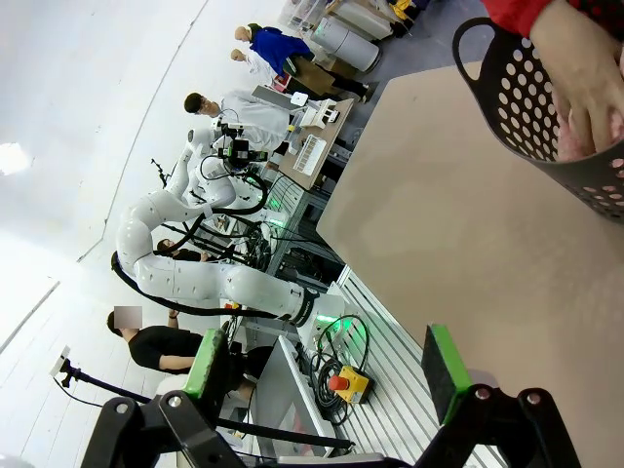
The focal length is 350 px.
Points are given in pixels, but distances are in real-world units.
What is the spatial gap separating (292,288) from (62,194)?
4.36 meters

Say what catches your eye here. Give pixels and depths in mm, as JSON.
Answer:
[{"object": "basket", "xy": [546, 106], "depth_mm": 351}]

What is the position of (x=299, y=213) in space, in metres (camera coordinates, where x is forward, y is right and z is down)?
(2.122, -0.077, -0.166)

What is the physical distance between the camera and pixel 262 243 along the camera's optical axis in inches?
104.01

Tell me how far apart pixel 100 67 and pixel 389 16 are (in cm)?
342.2

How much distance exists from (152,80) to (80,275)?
2581 millimetres

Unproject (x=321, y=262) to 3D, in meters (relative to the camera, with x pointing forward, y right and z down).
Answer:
(2.747, 0.068, 0.174)

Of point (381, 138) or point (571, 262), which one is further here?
point (381, 138)

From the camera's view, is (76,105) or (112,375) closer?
(112,375)

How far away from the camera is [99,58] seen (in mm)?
3299

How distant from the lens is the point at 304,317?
3.545ft

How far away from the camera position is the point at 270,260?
7.730ft

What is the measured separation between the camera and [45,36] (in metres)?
2.92

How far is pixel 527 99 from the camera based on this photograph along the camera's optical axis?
1.147ft

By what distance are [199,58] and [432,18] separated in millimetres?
2676

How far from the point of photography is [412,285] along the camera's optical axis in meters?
0.65

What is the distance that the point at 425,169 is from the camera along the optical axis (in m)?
0.75

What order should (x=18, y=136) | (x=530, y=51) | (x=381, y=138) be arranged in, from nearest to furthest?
1. (x=530, y=51)
2. (x=381, y=138)
3. (x=18, y=136)
